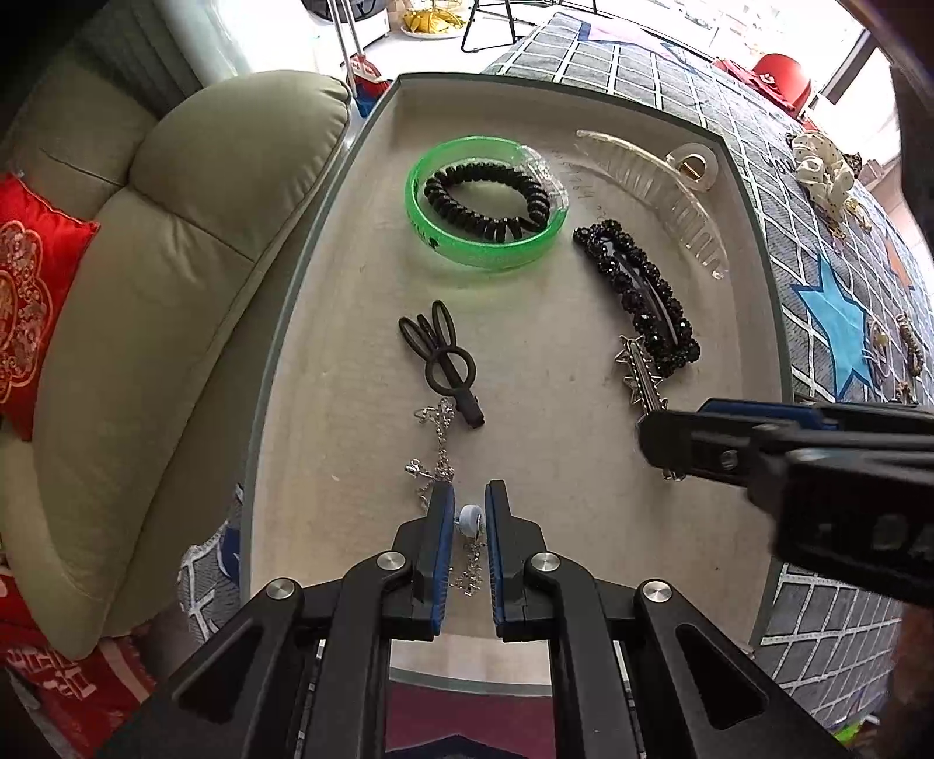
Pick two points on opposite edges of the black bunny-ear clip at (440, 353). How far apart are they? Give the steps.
Actual size ≈ 5.3 cm
Opposite edges: (420, 314), (478, 427)
Size in pixels = √((478 - 420)² + (427 - 314)²) = 127 px
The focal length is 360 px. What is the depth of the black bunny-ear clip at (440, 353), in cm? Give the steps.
Distance from the camera = focal length · actual size / size in pixels = 360 · 5.3 / 127 = 15.0 cm
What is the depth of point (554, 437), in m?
0.14
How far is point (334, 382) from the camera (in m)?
0.14
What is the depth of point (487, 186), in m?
0.16
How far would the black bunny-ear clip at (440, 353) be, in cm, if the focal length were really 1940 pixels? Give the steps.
Distance from the camera = focal length · actual size / size in pixels = 1940 · 5.3 / 127 = 81.0 cm
